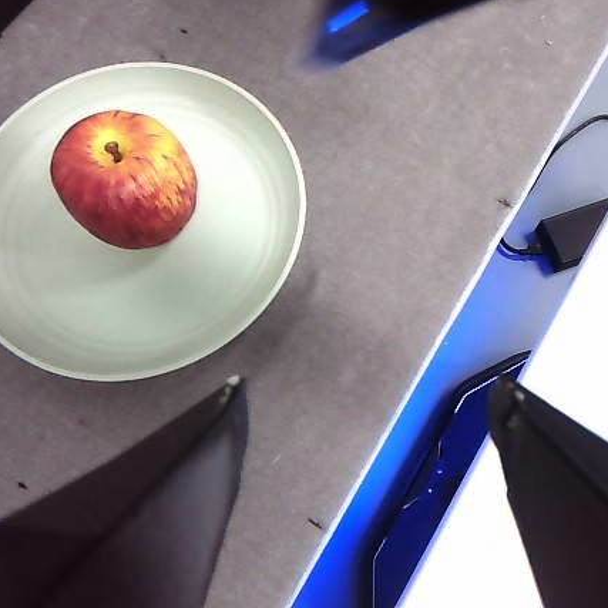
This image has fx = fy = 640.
To centre the apple in the photo, should the camera be panned left or right? left
If the apple had to be moved to sit on the centre marker, should it go right or left? right
After a left-right mirror of this image, would the part of the plate seen at [90, 309] sit in the left or right half? right
